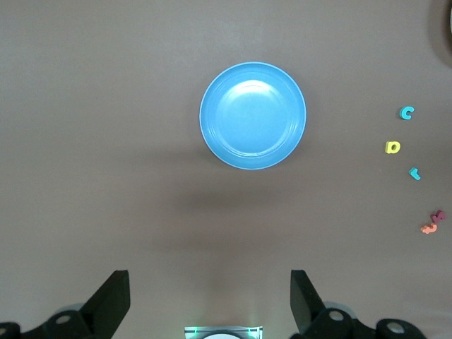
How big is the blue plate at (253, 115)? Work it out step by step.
Physical size ~ 19.7 cm
Edges: (253, 62), (253, 169)
Size in the image = 169 - 62 = 107 px
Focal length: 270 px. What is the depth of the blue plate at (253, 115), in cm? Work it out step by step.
Distance = focal length * physical size / size in the image = 270 * 19.7 / 107 = 49.7 cm
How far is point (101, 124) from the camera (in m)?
0.532
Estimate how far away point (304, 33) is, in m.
0.489
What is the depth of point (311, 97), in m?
0.519
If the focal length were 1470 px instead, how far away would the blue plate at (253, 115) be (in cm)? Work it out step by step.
Distance = focal length * physical size / size in the image = 1470 * 19.7 / 107 = 270.6 cm
